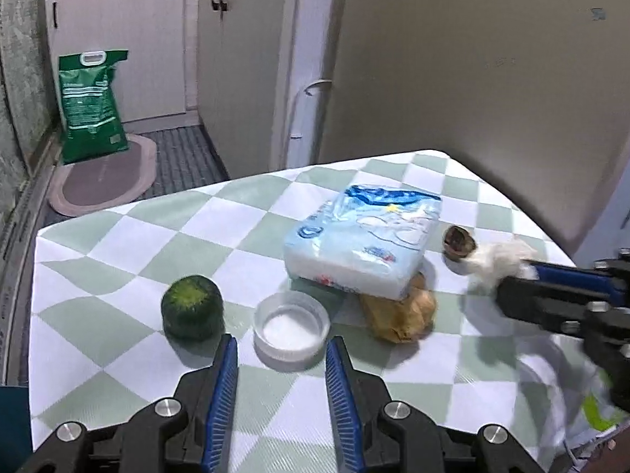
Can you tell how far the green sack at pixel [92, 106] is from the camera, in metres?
About 0.993 m.
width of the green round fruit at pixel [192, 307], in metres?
Around 0.025 m, I'd say.
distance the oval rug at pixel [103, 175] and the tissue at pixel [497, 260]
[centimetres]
Estimated: 116.3 cm.
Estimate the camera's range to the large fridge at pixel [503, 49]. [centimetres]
It's 19.1 cm away.
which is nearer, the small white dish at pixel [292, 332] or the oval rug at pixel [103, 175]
The small white dish, by the look of it.
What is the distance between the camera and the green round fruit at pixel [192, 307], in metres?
0.122 m from the camera.
